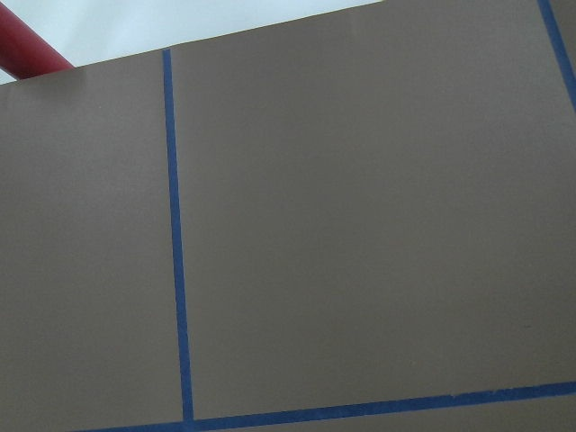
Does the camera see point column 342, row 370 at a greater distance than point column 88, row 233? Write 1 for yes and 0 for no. 0
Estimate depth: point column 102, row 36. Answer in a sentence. It's about 55 cm away.
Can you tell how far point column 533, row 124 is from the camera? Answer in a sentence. Point column 533, row 124 sits about 39 cm away.
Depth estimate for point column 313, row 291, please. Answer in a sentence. I'd estimate 39 cm.
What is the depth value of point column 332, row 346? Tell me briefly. 38 cm from the camera.
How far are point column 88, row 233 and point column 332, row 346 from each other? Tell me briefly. approx 28 cm
